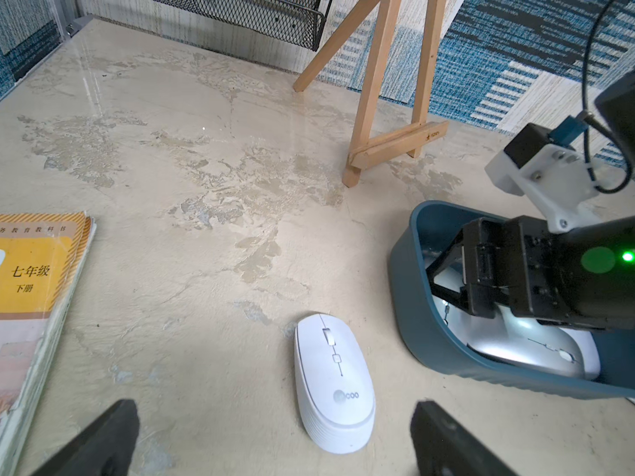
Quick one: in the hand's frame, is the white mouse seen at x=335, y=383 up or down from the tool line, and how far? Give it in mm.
Down 89 mm
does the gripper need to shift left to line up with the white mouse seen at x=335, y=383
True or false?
False
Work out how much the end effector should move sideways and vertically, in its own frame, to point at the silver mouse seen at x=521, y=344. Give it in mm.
Right 229 mm / down 108 mm
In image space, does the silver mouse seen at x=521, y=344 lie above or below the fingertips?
Above
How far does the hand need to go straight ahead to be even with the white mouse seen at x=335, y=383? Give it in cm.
Approximately 8.5 cm
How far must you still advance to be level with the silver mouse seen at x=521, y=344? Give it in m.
Approximately 0.141 m
